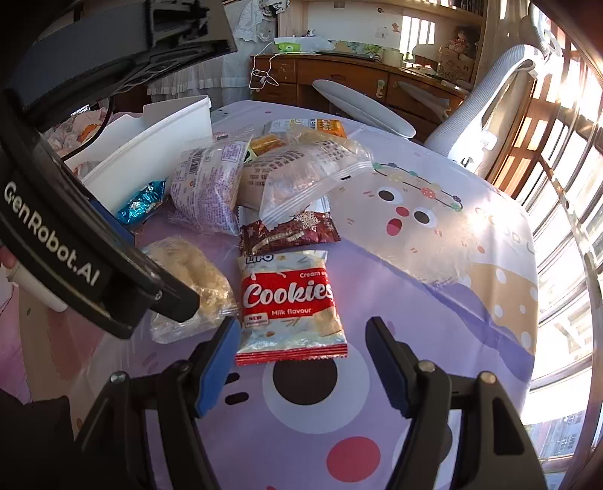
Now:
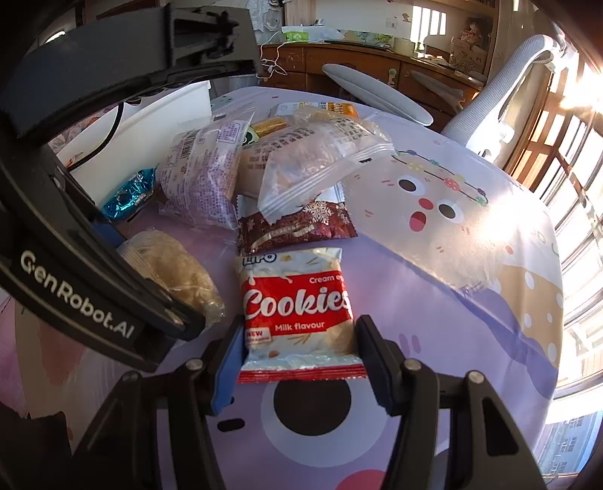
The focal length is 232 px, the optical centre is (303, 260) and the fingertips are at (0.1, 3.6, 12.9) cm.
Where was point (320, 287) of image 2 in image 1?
[308, 280]
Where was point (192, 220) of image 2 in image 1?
[199, 228]
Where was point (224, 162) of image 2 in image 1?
[228, 178]
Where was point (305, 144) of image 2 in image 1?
[296, 165]
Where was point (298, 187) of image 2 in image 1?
[291, 201]
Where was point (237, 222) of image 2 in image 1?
[239, 229]
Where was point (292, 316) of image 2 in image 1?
[285, 303]
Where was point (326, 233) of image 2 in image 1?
[314, 238]
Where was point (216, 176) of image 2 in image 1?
[221, 191]
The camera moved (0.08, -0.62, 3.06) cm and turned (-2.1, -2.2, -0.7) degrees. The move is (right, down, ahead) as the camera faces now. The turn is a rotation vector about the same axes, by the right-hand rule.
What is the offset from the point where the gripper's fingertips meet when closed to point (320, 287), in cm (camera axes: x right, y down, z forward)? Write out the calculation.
In image 1: (308, 280)
Lens distortion: small
Without the rotation = (308, 280) rotated by (2.1, 2.2, 0.7) degrees = (317, 272)
Disparity in y = 272 - 287 = -15 px
Pixels from centre = 272 - 260 = 12 px
Depth = (focal length * move down - pixels from centre * move ahead) / disparity = (232 * (-0.62) - 12 * 3.06) / (-15) = (-143.84 - 36.72) / (-15) = -180.56 / (-15) = 12.0 cm
Right of the camera = (x - centre x) * depth / focal length = (320 - 303) * 12.0 / 232 = 0.9 cm
Down from the camera = (y - centre y) * depth / focal length = (287 - 260) * 12.0 / 232 = 1.4 cm
Offset = (right, down, depth) - fingertips = (0.9, 1.4, 12.0) - (0.1, 3.6, 12.9) = (0.8, -2.2, -0.9) cm
Between the fingers? no
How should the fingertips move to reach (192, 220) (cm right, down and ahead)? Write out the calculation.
In image 1: (199, 228)
Lens distortion: too large to triangulate
Depth ~ 16.2 cm
Right of the camera ~ -8.6 cm
Down from the camera ~ -3.0 cm
Offset = (right, down, depth) - fingertips = (-8.6, -3.0, 16.2) - (0.1, 3.6, 12.9) = (-8.7, -6.6, 3.3) cm
Between the fingers? no
